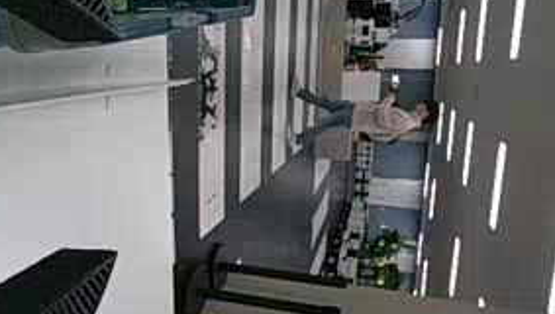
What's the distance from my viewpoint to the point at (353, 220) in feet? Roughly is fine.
39 ft

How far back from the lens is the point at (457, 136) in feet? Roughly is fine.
31 ft

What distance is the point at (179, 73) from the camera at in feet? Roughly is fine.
7 ft

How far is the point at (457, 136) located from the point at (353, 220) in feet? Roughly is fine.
12 ft

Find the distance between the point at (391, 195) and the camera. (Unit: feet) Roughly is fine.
46 ft

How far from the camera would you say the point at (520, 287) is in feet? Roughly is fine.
16 ft

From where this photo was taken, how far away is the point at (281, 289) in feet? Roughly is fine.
10 ft

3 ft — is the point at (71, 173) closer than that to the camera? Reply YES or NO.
YES

